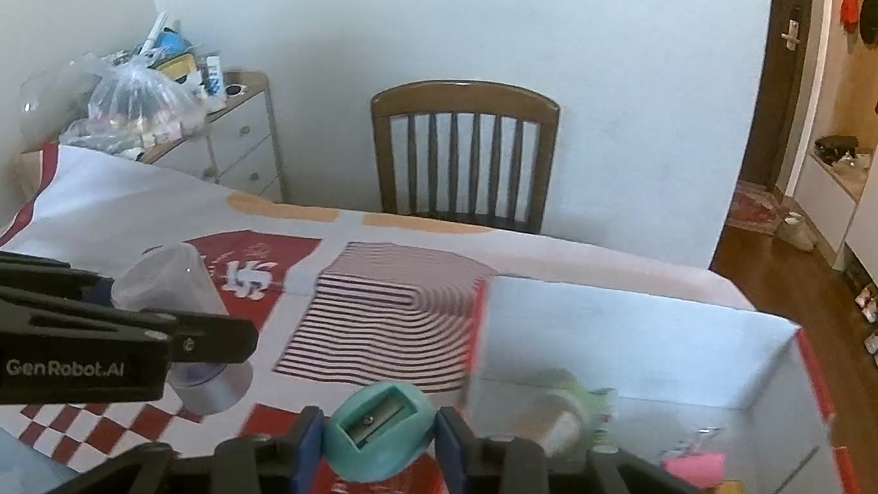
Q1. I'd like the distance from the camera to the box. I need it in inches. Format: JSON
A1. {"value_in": 13.1}

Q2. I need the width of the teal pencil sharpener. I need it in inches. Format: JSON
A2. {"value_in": 1.3}

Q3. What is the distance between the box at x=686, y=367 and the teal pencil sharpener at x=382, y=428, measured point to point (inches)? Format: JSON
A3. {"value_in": 12.5}

